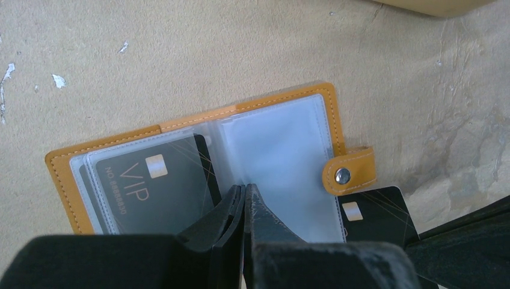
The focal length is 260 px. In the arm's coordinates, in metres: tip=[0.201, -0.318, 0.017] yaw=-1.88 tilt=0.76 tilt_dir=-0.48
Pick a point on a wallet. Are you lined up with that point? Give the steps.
Wallet: at (142, 180)
Going straight down, the gripper lands at: (244, 188)
Error right in the image ≈ -0.057 m
Error up in the image ≈ 0.007 m
Image right, in the arm's axes = (cos(yaw), sin(yaw)) = (cos(-1.88), sin(-1.88)) = (-0.304, -0.953)
Image up, in the arm's axes = (-sin(yaw), cos(yaw)) = (0.953, -0.304)
Move = error right * image right + error up * image up = -0.057 * (-0.304, -0.953) + 0.007 * (0.953, -0.304) = (0.024, 0.052) m
Goal = tip + move = (0.201, -0.318) + (0.024, 0.052) = (0.225, -0.266) m
Length of the move = sqrt(0.024^2 + 0.052^2) = 0.057 m
Lined up (within 0.02 m)? 0.057 >= 0.02, so no
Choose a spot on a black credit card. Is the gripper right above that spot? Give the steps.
Black credit card: at (162, 192)
Going straight down, the gripper lands at: (244, 188)
Error right in the image ≈ -0.046 m
Error up in the image ≈ -0.001 m
Image right, in the arm's axes = (cos(yaw), sin(yaw)) = (cos(-1.88), sin(-1.88)) = (-0.304, -0.953)
Image up, in the arm's axes = (-sin(yaw), cos(yaw)) = (0.953, -0.304)
Move = error right * image right + error up * image up = -0.046 * (-0.304, -0.953) + (-0.001) * (0.953, -0.304) = (0.013, 0.044) m
Goal = tip + move = (0.201, -0.318) + (0.013, 0.044) = (0.214, -0.274) m
Length of the move = sqrt(0.013^2 + 0.044^2) = 0.046 m
Lined up (within 0.02 m)? 0.046 >= 0.02, so no
